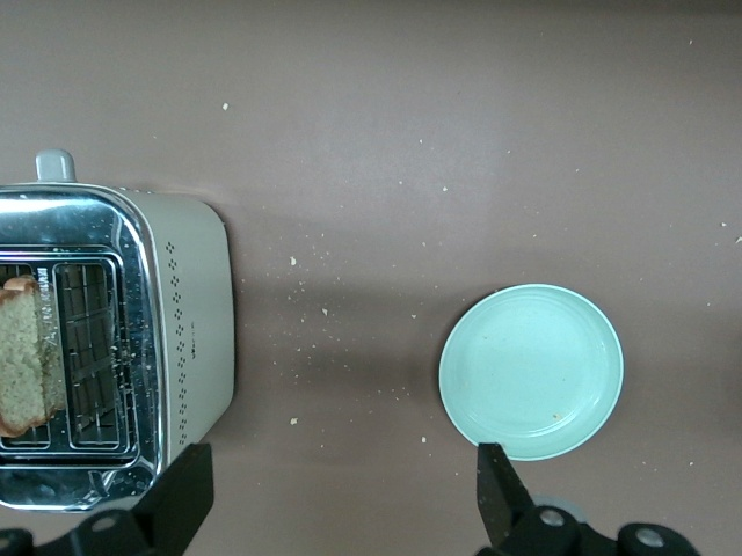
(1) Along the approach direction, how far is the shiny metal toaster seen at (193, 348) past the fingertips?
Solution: 21 centimeters
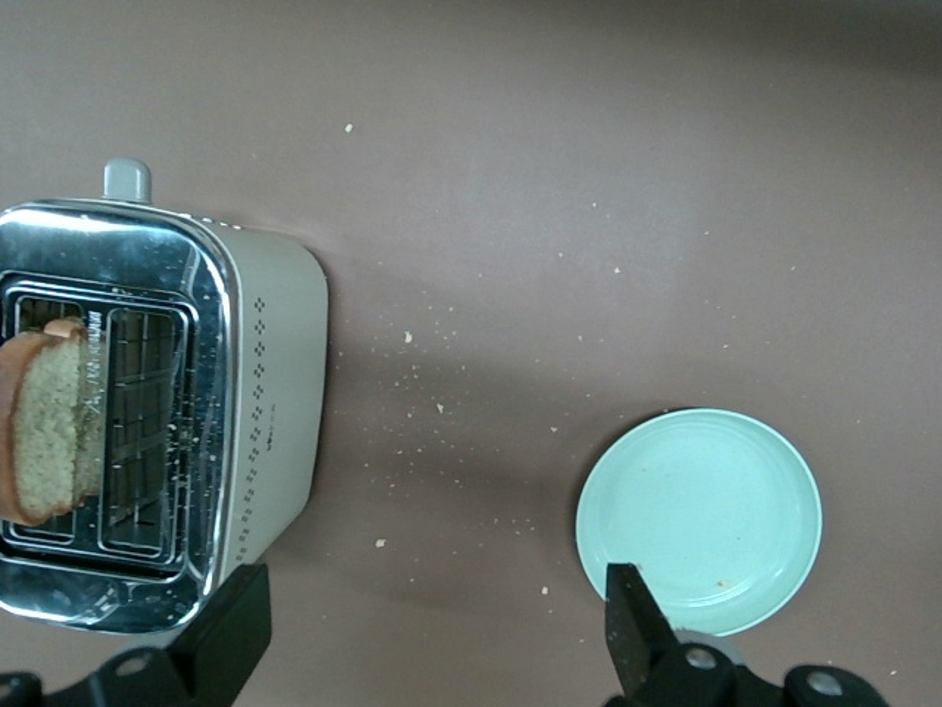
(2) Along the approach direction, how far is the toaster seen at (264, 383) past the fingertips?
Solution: 19 centimeters
